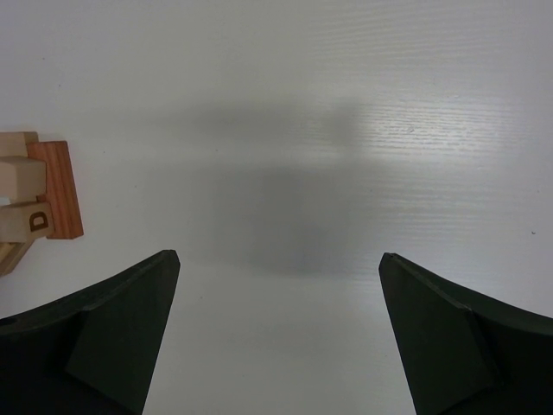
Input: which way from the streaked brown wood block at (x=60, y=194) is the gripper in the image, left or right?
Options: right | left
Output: right
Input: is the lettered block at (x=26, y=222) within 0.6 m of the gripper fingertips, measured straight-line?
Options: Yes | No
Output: Yes
